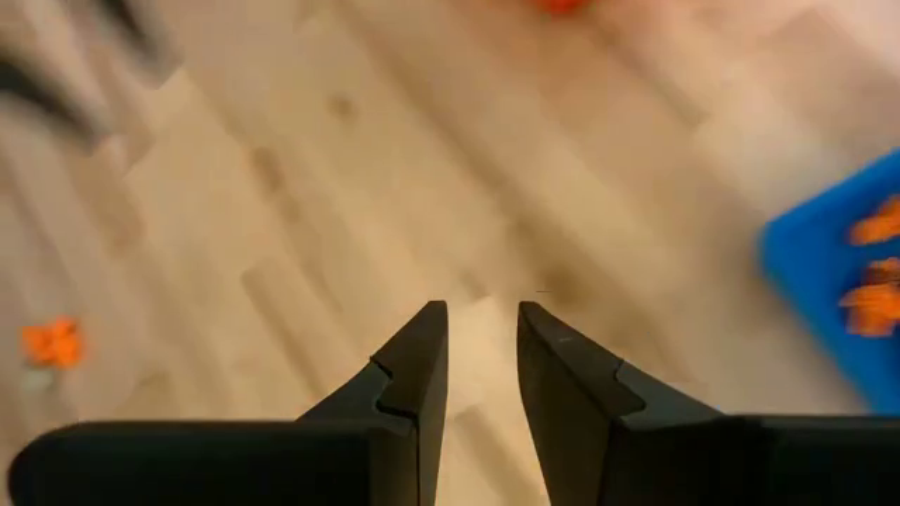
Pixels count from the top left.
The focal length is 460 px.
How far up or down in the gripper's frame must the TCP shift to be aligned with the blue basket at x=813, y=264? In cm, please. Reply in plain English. It's 2.6 cm down.
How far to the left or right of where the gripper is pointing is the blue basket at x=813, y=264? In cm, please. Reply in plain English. It's 16.2 cm to the right.
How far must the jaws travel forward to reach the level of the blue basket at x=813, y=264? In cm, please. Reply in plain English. Estimated 10.3 cm.
